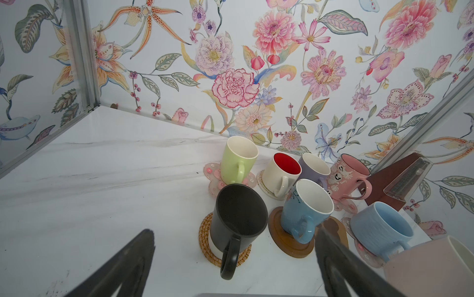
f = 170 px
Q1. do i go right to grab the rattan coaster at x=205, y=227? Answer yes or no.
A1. no

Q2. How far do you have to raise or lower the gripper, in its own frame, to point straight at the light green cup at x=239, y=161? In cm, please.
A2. 11.4 centimetres down

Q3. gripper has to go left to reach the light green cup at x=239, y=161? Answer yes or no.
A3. no

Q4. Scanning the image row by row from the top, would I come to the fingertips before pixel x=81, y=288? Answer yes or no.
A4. yes

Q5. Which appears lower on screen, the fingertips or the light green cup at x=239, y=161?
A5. the fingertips

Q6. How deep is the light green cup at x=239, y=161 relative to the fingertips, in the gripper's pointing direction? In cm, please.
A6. ~26.0 centimetres

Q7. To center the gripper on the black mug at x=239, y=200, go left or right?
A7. right

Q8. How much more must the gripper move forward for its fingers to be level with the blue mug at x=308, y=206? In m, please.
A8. ~0.168 metres

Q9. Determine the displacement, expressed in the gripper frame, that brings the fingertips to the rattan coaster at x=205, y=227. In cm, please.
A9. 5.6 centimetres left, 19.9 centimetres down and 16.7 centimetres forward

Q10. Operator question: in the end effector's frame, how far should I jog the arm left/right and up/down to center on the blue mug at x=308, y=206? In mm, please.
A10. 142 millimetres right and 150 millimetres down

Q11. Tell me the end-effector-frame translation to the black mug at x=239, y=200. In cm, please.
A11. 1.2 centimetres right, 13.9 centimetres down and 17.3 centimetres forward

